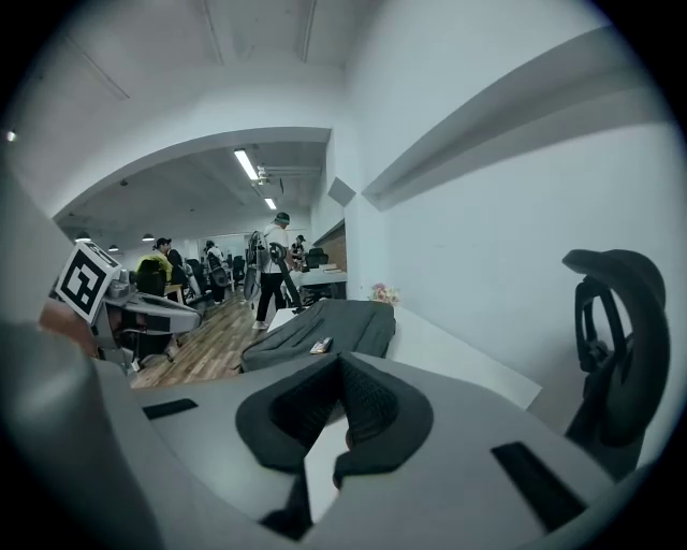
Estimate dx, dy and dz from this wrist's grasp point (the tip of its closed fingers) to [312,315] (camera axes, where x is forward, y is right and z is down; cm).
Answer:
(44.4, -10.0, 9.8)

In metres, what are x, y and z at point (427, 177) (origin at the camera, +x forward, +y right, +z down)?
(0.691, 0.424, -0.475)

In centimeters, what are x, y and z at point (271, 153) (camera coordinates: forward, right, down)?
(256.3, -140.0, -230.8)

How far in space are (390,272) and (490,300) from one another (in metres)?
0.733

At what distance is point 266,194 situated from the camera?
154.43 inches

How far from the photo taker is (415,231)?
84.6cm

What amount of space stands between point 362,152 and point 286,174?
2580 millimetres

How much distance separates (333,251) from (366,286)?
186.4 cm

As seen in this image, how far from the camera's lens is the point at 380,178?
2.964 ft

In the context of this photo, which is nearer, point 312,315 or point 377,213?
point 312,315

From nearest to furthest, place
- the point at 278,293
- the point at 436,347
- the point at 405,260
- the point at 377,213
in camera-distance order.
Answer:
the point at 436,347
the point at 405,260
the point at 377,213
the point at 278,293

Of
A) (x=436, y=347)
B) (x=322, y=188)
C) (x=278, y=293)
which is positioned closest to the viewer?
(x=436, y=347)

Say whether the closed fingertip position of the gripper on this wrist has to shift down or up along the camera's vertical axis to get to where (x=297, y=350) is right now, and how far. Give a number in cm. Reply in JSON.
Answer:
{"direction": "down", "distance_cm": 14.5}

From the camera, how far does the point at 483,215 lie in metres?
0.457

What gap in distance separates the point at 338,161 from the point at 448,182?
841 mm

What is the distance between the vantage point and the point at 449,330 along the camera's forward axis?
0.656 meters

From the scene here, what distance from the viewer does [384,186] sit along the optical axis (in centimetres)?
102.6

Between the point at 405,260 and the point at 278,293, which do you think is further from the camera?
the point at 278,293

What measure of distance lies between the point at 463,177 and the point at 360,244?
2.585 ft

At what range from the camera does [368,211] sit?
1.175m

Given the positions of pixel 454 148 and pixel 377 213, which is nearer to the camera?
pixel 454 148

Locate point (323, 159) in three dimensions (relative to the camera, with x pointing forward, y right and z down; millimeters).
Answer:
(2756, -383, -2187)

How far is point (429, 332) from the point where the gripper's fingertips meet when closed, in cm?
49.5

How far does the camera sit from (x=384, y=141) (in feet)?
2.390

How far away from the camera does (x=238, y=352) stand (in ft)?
4.904

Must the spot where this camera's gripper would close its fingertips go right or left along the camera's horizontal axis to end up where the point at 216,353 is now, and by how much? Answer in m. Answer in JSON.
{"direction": "left", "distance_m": 1.410}

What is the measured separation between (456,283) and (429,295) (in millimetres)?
192
